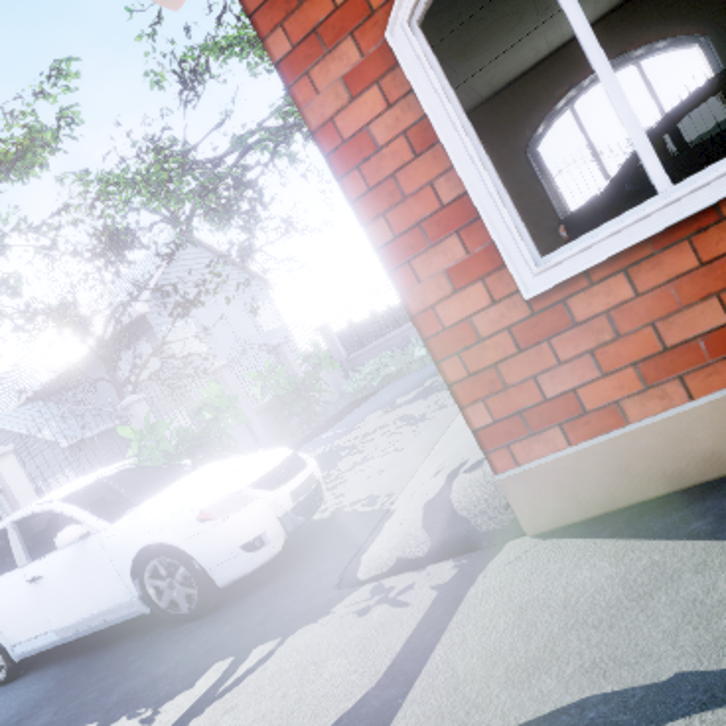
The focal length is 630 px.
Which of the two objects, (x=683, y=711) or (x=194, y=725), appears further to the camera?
(x=194, y=725)

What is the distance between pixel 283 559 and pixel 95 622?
1714mm

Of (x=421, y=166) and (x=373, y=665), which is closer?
(x=373, y=665)

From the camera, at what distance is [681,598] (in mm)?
2155

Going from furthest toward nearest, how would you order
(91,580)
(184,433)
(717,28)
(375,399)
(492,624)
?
(375,399), (184,433), (717,28), (91,580), (492,624)

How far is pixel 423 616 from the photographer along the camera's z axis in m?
2.87

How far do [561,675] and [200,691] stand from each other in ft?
6.80

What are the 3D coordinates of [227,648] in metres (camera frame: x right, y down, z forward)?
(-0.83, 1.76, 3.65)

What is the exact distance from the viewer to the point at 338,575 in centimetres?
401

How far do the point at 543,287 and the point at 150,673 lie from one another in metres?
3.35

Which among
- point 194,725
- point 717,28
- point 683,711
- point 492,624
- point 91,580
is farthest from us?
point 717,28

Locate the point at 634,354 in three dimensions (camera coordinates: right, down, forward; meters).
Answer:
(1.13, -0.02, 2.91)

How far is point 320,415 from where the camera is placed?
17679 mm

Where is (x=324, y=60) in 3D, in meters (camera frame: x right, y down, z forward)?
(-0.20, -1.38, 3.08)

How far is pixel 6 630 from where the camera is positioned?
5.35 metres

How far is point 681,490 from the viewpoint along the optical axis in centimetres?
294

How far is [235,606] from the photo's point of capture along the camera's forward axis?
4.41 meters

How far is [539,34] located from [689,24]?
1769mm

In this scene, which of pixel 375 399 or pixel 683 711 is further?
pixel 375 399

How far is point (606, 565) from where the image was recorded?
2585 millimetres

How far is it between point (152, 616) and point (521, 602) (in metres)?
3.98

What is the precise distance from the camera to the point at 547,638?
7.42 feet

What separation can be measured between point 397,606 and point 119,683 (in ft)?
7.41
